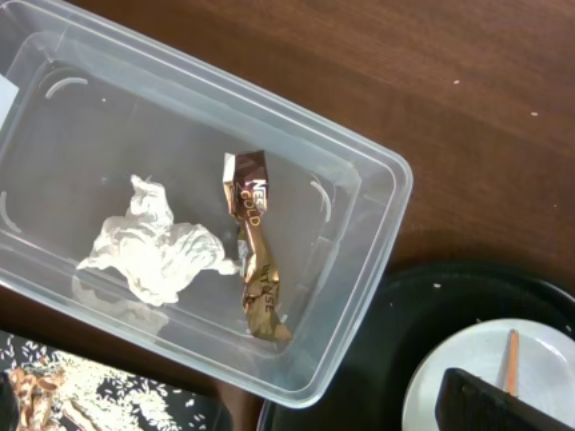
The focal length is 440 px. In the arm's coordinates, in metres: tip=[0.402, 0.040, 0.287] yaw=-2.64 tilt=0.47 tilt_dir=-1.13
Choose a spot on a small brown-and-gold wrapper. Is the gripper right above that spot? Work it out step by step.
Small brown-and-gold wrapper: at (246, 174)
Spot straight below the gripper: (218, 284)
Error right in the image ≈ 0.021 m
Error up in the image ≈ 0.092 m
Image right, in the arm's axes = (cos(yaw), sin(yaw)) = (cos(-2.64), sin(-2.64)) = (-0.877, -0.481)
Image up, in the arm's axes = (-sin(yaw), cos(yaw)) = (0.481, -0.877)
Move = error right · image right + error up · image up = 0.021 · (-0.877, -0.481) + 0.092 · (0.481, -0.877) = (0.026, -0.091) m
New position = tip + move = (0.402, 0.040) + (0.026, -0.091) = (0.428, -0.051) m
Length of the move = √(0.026² + (-0.091)²) = 0.095 m
Lined up (within 0.02 m)? 0.095 ≥ 0.02, so no
